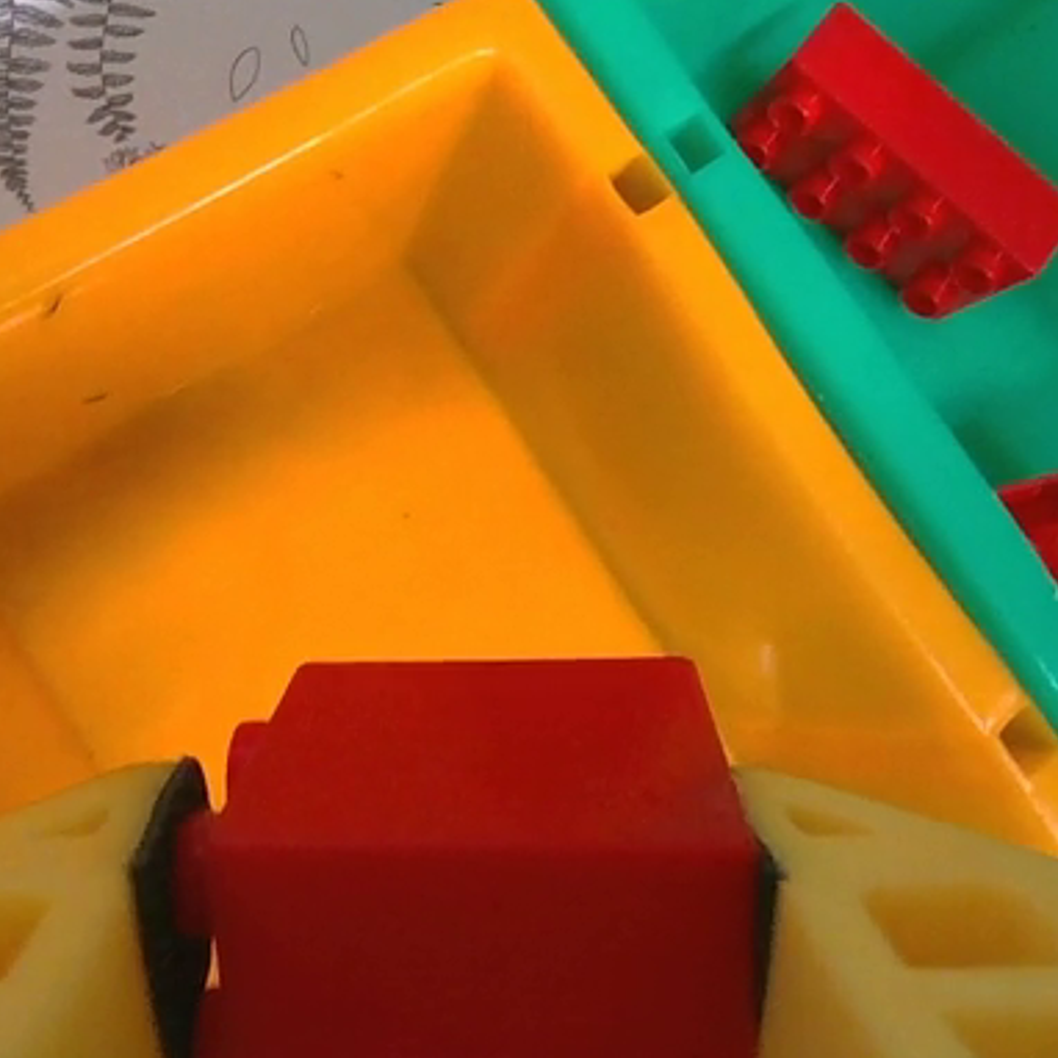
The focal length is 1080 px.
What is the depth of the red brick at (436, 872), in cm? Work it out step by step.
Physical span ≈ 3.9 cm
Endpoints: (198, 872), (768, 872)
Apparent span = 768 − 198 = 570 px
Distance = focal length × physical span / apparent span = 1080 × 3.9 / 570 = 7.4 cm
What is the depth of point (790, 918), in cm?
6.8
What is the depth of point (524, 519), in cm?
21.0
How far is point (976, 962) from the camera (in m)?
0.07
